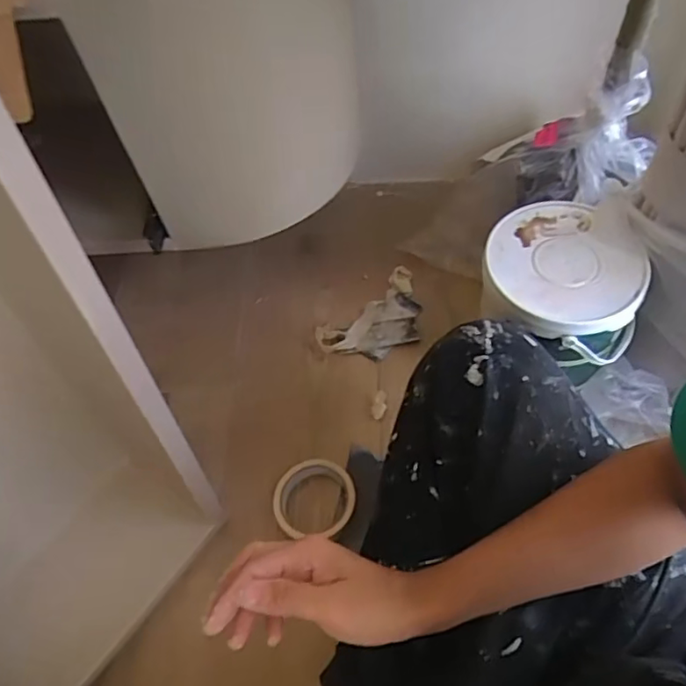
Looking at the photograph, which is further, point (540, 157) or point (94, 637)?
point (540, 157)

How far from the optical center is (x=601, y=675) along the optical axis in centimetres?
43.6

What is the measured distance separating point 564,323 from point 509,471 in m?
0.177

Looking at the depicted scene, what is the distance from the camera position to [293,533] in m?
0.697

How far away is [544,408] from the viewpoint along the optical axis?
1.722 ft

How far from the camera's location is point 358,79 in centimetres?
87.2

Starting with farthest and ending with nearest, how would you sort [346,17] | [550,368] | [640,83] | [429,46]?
[429,46] → [346,17] → [640,83] → [550,368]

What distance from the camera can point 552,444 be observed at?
0.515 metres

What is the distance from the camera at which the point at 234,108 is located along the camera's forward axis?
76.9 centimetres

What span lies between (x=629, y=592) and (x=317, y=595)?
0.877ft

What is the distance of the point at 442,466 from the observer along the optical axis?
533mm

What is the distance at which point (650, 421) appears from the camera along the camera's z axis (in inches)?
26.80

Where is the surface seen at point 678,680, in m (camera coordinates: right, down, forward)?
(0.247, 0.248, 0.428)

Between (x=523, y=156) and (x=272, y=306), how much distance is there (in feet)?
1.368

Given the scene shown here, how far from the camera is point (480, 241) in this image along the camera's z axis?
2.860ft

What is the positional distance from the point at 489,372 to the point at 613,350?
7.83 inches

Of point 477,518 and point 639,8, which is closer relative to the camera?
point 477,518

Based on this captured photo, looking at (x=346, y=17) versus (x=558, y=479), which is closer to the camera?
(x=558, y=479)

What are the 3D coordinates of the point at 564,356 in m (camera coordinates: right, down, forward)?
(0.249, 0.015, 0.646)

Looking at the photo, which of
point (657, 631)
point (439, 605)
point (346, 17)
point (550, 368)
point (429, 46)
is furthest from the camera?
point (429, 46)

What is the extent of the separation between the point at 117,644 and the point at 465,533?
0.398 metres

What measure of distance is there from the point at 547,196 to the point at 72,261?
57.9cm

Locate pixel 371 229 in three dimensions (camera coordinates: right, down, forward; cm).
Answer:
(5.1, -20.4, 104.4)
